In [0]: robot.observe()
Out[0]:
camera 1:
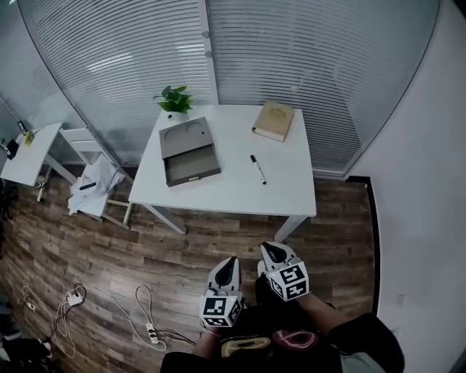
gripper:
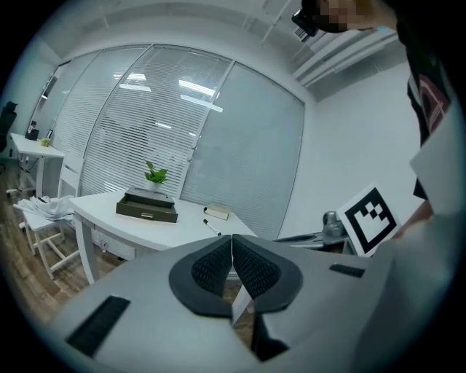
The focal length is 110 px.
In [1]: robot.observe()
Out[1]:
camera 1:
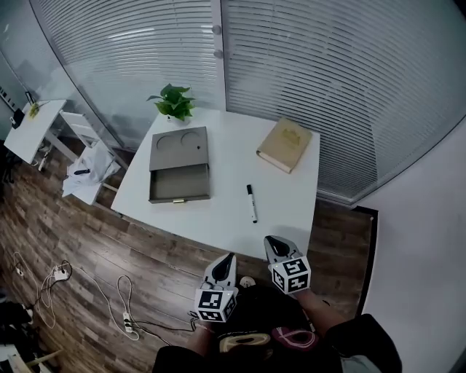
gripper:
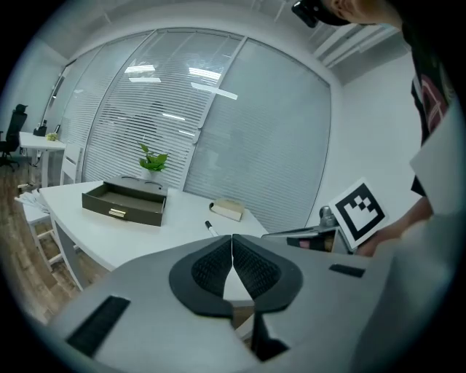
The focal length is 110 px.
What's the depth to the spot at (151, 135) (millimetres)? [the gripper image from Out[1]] The estimated depth of the spot at (151, 135) from the camera is 619 mm.
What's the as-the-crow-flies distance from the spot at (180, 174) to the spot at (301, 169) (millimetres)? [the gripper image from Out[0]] The spot at (180, 174) and the spot at (301, 169) sit about 1284 mm from each other.
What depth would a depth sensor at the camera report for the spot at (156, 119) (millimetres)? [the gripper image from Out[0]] Along the camera's viewing axis, the spot at (156, 119) is 733 mm out.
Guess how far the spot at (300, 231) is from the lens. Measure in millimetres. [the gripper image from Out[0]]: Seen from the camera, the spot at (300, 231) lies at a depth of 1019 mm.
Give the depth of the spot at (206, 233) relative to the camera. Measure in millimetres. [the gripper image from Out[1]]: The camera's distance to the spot at (206, 233) comes out to 311 mm.
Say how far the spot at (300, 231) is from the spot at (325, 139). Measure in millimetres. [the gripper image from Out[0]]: The vector from the spot at (300, 231) to the spot at (325, 139) has a length of 1151 mm.
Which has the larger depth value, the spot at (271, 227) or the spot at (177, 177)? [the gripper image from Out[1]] For the spot at (271, 227) versus the spot at (177, 177), the deeper object is the spot at (271, 227).
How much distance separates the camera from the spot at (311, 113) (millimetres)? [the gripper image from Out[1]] The distance between the lens and the spot at (311, 113) is 783 mm.
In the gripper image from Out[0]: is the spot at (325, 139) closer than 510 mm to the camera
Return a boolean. false
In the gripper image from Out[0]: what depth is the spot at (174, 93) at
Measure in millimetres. Relative to the camera, the spot at (174, 93) sits at a depth of 753 mm.
